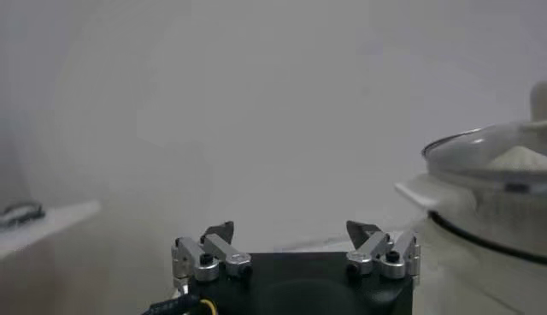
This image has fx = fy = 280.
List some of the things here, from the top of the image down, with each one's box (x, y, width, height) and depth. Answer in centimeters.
1. white pot: [396, 175, 151, 139], 29.0 cm
2. black plastic object: [0, 201, 45, 27], 47.9 cm
3. black plastic object: [428, 211, 119, 54], 31.3 cm

